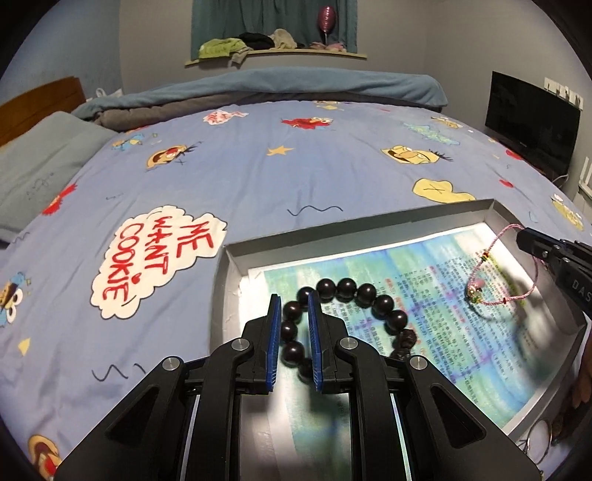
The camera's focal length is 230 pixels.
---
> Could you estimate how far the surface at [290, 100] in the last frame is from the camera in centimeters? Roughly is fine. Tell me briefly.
About 80 centimetres from the camera.
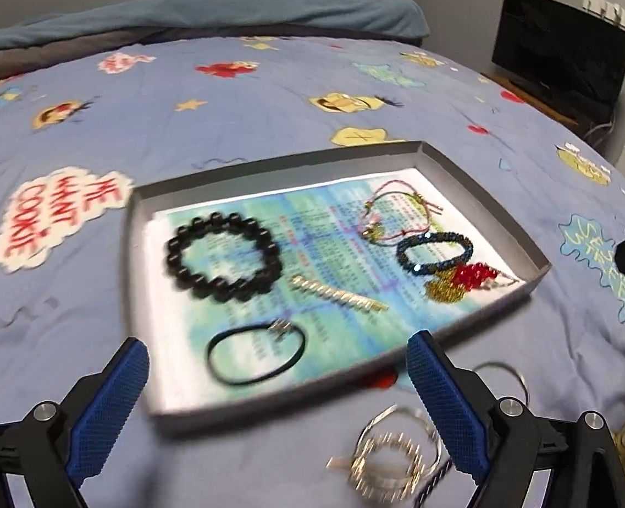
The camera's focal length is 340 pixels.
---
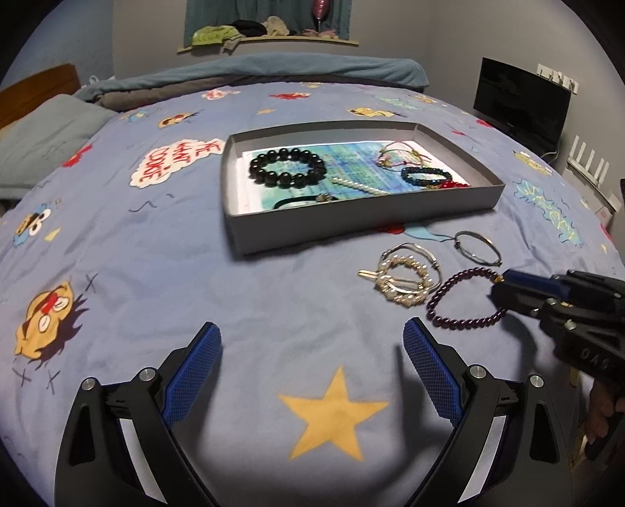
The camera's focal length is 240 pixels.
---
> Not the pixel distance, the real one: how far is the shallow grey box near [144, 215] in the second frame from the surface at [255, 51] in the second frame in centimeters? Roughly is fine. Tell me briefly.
Looks like 66 centimetres.
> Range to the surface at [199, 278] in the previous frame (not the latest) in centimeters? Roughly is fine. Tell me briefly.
Looks like 21 centimetres.
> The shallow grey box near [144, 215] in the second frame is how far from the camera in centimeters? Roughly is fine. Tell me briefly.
The shallow grey box near [144, 215] in the second frame sits about 25 centimetres away.
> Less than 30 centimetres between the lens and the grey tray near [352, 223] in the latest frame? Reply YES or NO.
YES
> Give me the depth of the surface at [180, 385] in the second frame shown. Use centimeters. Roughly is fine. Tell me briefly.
17 centimetres, roughly.
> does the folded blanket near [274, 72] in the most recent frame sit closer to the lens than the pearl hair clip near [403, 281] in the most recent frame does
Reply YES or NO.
NO
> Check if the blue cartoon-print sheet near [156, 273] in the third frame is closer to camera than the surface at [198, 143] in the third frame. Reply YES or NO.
YES
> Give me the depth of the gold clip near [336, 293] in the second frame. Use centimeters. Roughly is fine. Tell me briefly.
Close to 23 centimetres.
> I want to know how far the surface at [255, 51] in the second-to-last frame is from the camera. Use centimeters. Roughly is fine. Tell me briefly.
It's about 72 centimetres away.
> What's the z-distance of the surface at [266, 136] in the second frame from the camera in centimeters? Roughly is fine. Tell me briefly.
38 centimetres, roughly.
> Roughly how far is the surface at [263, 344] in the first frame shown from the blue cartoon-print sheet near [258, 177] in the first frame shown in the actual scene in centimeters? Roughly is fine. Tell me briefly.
26 centimetres or so.
